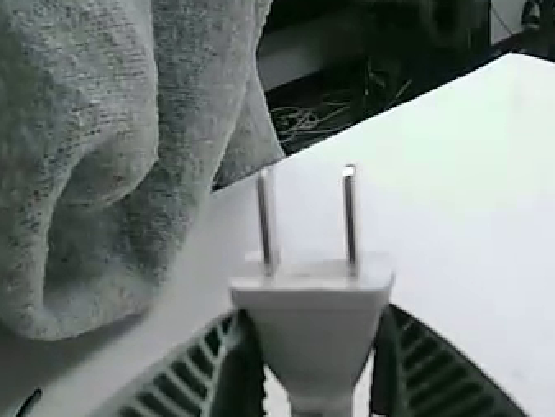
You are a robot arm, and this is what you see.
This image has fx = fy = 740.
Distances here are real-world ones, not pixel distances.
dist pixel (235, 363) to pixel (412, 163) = 0.386 m
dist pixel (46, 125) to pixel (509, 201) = 0.265 m
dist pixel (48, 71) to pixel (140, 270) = 0.120 m
